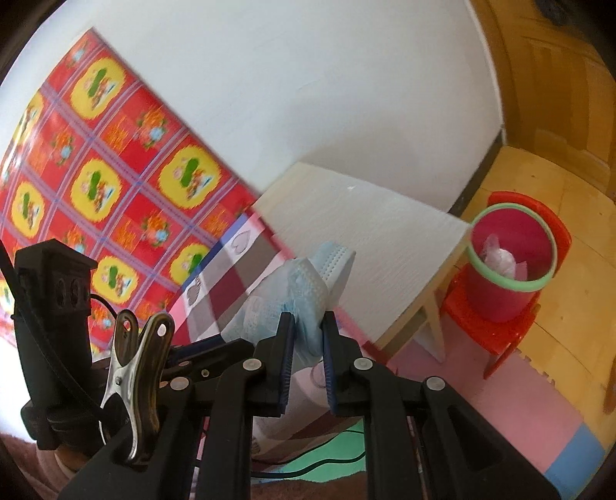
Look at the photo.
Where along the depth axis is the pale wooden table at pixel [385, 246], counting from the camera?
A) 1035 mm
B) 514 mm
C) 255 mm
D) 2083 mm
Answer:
C) 255 mm
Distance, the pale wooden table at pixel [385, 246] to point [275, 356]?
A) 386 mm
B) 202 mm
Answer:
B) 202 mm
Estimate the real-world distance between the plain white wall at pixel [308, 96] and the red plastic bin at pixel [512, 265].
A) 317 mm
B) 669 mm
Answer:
B) 669 mm
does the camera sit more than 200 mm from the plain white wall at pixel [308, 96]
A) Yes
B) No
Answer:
A) Yes
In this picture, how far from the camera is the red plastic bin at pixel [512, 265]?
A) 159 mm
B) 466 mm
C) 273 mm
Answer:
B) 466 mm
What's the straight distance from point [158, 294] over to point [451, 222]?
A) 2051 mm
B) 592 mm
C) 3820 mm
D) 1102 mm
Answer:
B) 592 mm
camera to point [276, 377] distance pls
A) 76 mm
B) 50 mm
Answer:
A) 76 mm
